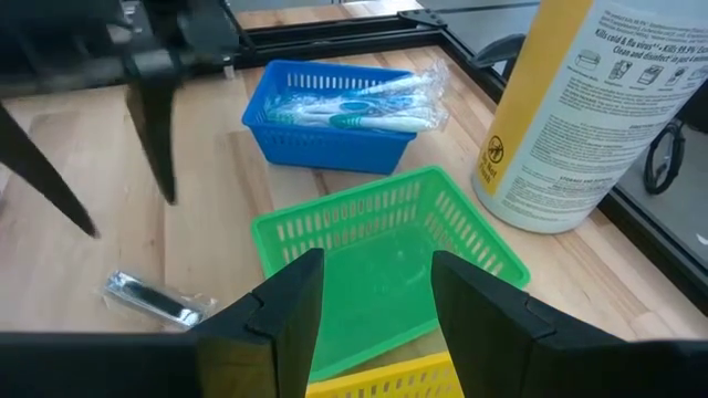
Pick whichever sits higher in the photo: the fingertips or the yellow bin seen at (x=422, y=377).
The fingertips

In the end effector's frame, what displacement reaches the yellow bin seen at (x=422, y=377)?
3 centimetres right, 10 centimetres down and 5 centimetres forward

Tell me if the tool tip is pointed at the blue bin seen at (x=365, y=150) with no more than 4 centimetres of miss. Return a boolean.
True

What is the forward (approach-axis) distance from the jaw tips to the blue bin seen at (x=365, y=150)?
Approximately 22 centimetres

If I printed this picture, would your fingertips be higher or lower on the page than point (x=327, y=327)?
Higher

